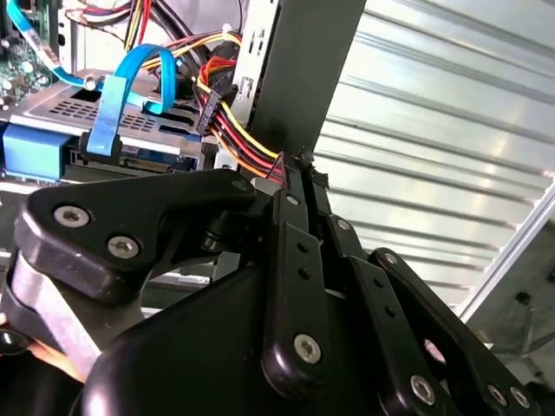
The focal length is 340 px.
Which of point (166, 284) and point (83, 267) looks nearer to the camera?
point (83, 267)

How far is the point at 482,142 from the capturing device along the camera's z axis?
1.284ft

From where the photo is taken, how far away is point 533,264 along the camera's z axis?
1.648 meters

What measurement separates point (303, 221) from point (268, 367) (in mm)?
56

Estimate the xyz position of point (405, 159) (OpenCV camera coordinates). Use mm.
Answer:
(148, -53, 392)

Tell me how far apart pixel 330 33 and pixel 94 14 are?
0.681ft

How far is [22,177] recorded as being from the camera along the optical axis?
0.194 m

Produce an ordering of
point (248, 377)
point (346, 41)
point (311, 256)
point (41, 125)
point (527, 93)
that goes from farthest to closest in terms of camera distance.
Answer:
point (527, 93), point (41, 125), point (346, 41), point (311, 256), point (248, 377)

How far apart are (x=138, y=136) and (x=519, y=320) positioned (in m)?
2.278

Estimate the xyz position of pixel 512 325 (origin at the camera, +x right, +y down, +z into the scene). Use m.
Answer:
(1.315, 0.663, 1.885)

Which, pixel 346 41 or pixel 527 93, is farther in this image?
pixel 527 93

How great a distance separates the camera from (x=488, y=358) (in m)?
0.089

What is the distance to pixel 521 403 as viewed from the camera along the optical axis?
7.9 centimetres

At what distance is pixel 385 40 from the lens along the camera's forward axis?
321 mm

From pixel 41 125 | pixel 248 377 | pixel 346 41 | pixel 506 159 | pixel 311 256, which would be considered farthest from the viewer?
pixel 506 159

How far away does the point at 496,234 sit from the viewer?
0.472 meters

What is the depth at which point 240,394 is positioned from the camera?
5.8cm

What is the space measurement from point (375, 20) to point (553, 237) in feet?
5.773

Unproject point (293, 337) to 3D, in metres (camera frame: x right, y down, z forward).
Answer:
(0.003, 0.025, 0.065)

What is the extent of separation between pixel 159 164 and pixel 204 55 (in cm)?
9.5

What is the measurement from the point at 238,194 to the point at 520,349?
2544 mm

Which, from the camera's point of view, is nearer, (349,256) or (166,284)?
(349,256)

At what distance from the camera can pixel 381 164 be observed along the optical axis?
0.392 metres
